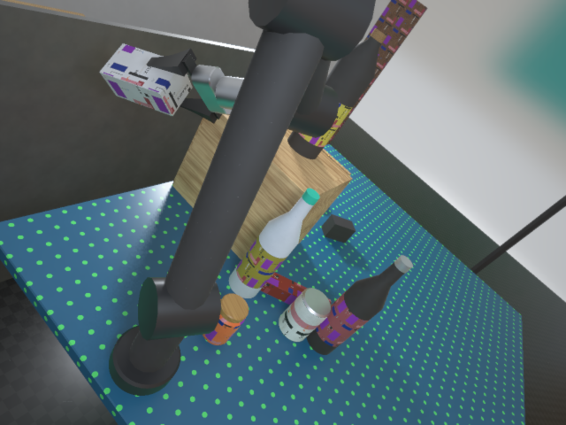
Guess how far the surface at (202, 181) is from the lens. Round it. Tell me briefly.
The camera is 0.91m from the surface at (202, 181).

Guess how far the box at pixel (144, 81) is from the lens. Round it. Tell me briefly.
The camera is 0.65m from the box at pixel (144, 81).

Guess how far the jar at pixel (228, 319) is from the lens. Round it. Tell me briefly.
The camera is 0.65m from the jar at pixel (228, 319).

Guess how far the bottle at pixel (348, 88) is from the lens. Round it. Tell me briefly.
The camera is 0.79m from the bottle at pixel (348, 88).

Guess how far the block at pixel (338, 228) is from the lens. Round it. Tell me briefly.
The camera is 1.17m from the block at pixel (338, 228).

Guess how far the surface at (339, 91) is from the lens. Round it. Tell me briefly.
The camera is 0.79m from the surface at (339, 91).

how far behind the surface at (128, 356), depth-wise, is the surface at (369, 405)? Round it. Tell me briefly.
0.22m behind.

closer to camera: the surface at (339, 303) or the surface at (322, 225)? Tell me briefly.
The surface at (339, 303), I think.

